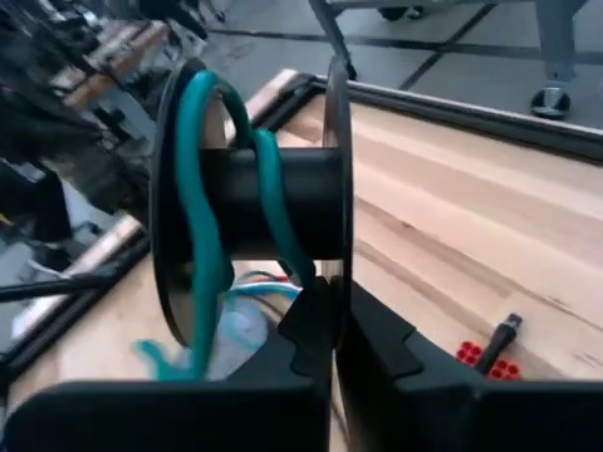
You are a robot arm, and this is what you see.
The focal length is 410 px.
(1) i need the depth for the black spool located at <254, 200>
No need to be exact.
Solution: Roughly 0.10 m
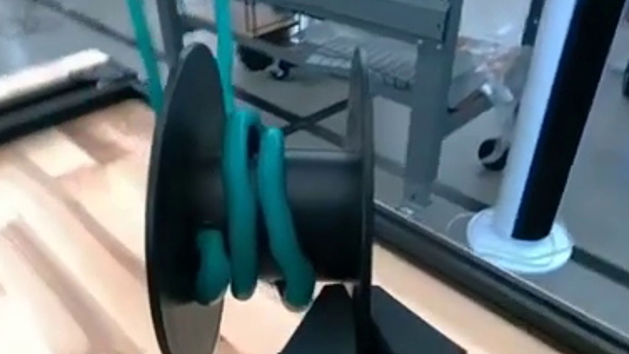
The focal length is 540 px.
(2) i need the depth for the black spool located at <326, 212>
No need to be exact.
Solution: Roughly 0.11 m
